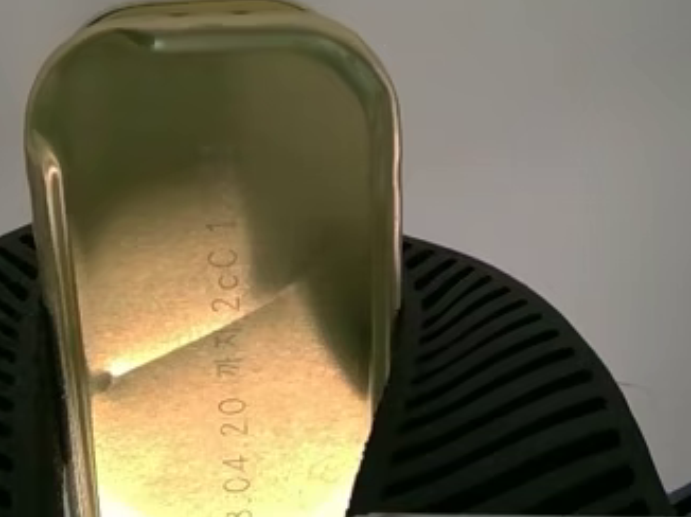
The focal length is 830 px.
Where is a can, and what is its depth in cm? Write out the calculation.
Location: (215, 333)
Opposite edges: (57, 328), (399, 299)
Apparent span = sqrt((399 - 57)**2 + (328 - 299)**2) = 343 px
Real span ~ 4.5 cm
Distance = focal length * real span / apparent span = 830 * 4.5 / 343 = 10.9 cm
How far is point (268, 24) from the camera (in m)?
0.101
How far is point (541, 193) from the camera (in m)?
0.302
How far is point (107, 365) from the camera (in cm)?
11.1
